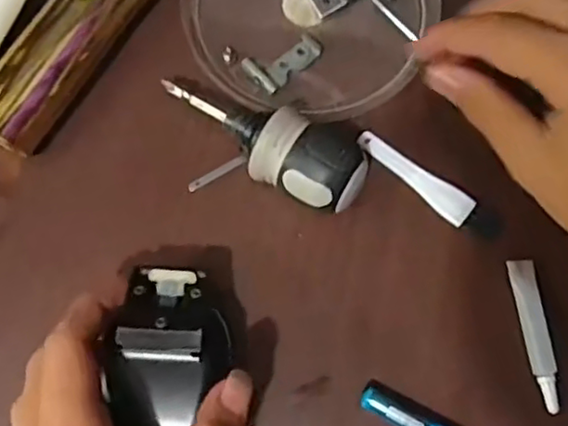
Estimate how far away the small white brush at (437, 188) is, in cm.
31.7
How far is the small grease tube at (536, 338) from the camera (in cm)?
29.3
